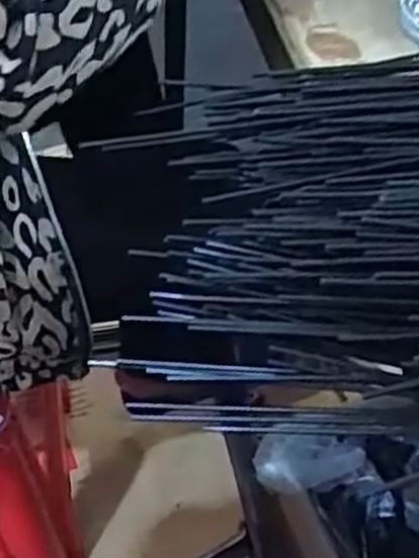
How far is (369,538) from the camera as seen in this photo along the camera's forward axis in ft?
2.927

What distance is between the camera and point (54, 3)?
42.7 centimetres

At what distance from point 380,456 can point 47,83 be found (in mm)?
677

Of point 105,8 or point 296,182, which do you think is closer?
point 105,8

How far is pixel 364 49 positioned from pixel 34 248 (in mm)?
268

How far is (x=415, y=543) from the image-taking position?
877 millimetres

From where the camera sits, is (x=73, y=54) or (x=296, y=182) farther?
(x=296, y=182)

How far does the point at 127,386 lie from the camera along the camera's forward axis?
100.0 cm

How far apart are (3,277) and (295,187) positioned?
0.225 metres

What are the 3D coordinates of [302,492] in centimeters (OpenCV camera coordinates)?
(10.2, 23.8, 87.9)

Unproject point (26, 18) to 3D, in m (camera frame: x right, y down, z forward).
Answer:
(-0.093, -0.132, 0.416)

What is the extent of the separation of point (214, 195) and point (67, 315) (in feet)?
0.481

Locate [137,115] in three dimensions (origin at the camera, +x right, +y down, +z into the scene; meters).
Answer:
(-0.064, -0.142, 0.718)

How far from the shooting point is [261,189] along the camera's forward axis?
613 mm

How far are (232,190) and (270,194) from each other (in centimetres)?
2.9

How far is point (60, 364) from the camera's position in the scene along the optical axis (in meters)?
0.659

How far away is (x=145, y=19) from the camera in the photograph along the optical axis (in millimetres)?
503

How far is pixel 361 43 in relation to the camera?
0.543m

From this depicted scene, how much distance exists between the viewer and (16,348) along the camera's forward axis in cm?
61.5

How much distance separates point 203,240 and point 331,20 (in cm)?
18.9
